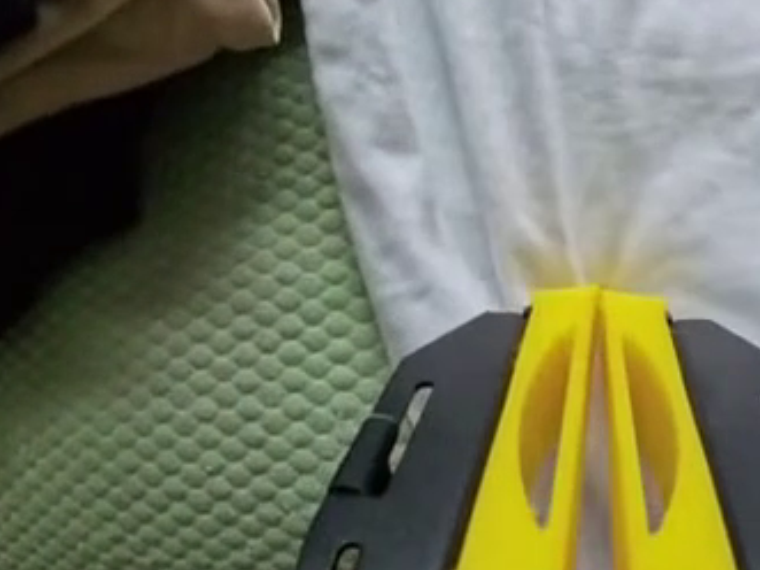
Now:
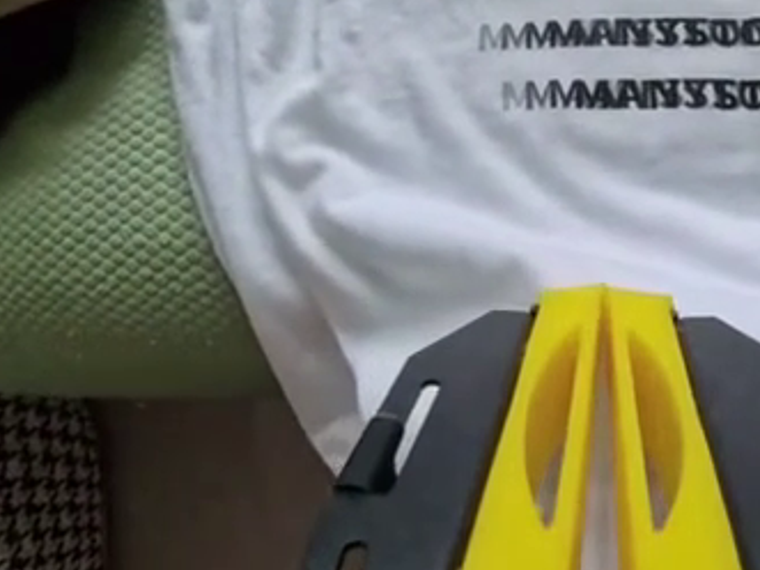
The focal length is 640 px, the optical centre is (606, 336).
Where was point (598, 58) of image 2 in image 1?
out of view
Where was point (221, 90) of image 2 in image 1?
[457, 273]
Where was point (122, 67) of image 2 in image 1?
[245, 219]
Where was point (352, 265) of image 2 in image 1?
hidden
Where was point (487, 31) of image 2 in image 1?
out of view
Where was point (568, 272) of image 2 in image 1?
out of view
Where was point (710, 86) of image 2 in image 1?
out of view
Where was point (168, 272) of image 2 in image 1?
hidden
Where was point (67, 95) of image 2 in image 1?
[147, 259]
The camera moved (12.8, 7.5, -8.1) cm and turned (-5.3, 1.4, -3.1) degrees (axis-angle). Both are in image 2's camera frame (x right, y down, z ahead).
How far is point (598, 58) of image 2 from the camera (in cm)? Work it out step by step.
Match in image 1: out of view, so can't triangulate
Depth ≈ 25.5 cm
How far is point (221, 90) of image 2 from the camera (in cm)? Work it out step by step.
Match in image 1: (457, 273)
Lens distortion: too large to triangulate
Depth ≈ 23.9 cm
